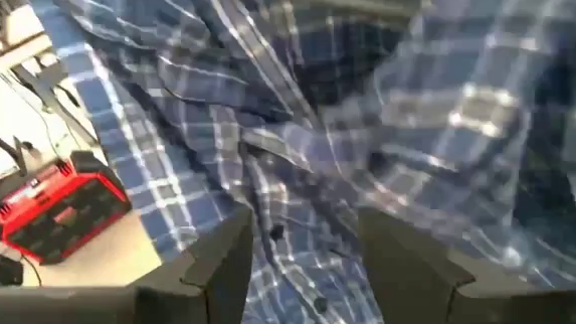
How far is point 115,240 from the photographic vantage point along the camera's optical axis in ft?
5.216

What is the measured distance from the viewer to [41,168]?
1.474 meters

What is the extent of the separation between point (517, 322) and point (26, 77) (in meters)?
2.236

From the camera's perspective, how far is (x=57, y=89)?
1.936m

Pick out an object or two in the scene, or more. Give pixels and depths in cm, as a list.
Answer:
- red box (56, 205): 141.2 cm

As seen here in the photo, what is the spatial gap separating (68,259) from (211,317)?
192.9 centimetres

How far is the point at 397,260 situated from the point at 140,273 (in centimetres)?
161.1

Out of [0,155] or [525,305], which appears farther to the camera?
[0,155]

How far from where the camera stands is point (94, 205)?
1.534m

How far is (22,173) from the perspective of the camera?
187.4 cm

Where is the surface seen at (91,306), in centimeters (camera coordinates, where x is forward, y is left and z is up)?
(3.4, 2.1, -1.5)

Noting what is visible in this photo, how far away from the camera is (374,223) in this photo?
3.67 inches

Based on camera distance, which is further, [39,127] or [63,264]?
[39,127]

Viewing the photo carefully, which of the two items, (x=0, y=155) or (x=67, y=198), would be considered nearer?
(x=67, y=198)

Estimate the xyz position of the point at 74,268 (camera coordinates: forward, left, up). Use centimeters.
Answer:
(154.4, 104.4, -52.0)

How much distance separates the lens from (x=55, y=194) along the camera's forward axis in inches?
54.58

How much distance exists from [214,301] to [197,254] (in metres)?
0.012

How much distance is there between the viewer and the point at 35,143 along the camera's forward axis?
219.4 cm
